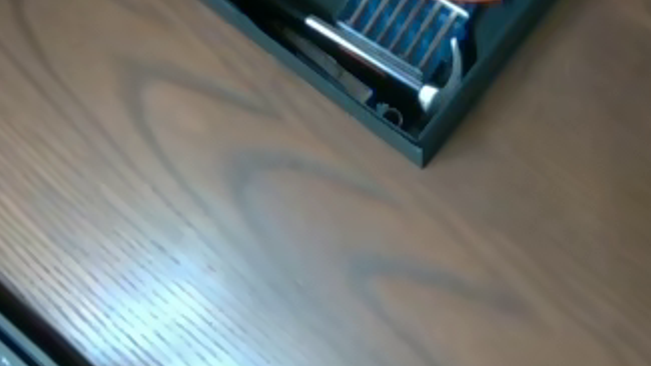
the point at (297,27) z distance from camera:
40.7 centimeters
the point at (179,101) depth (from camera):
43.0 centimeters
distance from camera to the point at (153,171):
42.8 centimeters
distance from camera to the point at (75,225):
43.1 centimeters
